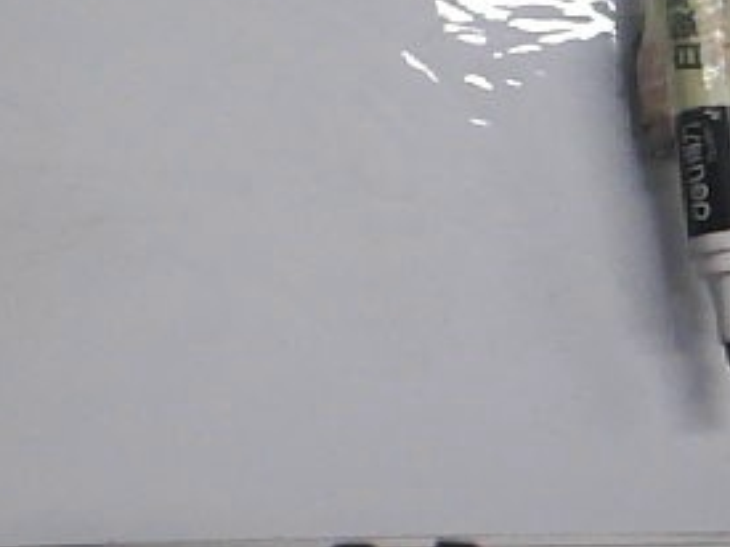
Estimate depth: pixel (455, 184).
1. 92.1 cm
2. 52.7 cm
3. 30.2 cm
3

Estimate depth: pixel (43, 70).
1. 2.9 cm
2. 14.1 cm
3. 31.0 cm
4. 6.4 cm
3

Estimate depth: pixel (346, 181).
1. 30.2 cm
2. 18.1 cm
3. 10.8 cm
1

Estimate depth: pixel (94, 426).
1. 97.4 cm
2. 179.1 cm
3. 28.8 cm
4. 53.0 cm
3

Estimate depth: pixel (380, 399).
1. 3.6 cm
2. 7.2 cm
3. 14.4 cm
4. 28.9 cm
4

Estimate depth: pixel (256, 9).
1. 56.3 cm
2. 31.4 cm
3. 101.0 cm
2

